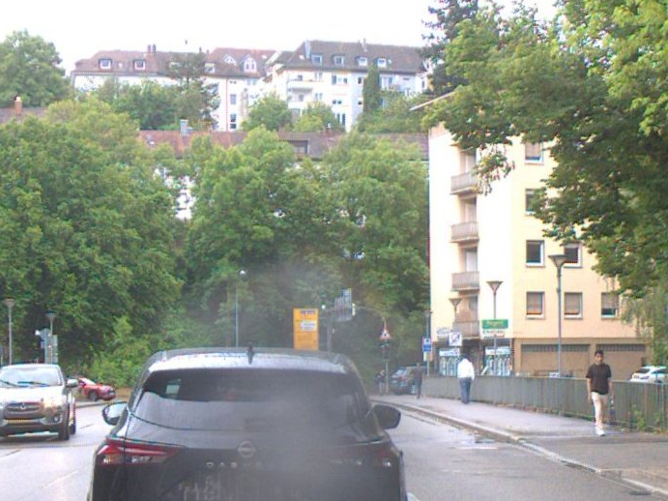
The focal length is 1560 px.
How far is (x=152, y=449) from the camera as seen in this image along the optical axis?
7.92 metres

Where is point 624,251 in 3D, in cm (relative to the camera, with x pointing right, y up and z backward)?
(718, -5, -3880)

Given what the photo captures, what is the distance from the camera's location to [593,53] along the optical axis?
30420 millimetres

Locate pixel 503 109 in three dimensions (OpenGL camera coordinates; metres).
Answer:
(3.59, 2.83, -33.39)

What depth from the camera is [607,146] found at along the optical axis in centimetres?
3571

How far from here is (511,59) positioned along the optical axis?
120ft

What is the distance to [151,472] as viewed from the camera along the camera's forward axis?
7.85 meters

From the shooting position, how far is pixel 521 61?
31.1 m

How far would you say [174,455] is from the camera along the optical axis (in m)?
7.88

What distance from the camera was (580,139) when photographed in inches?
1275

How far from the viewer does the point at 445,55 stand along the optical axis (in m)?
36.8
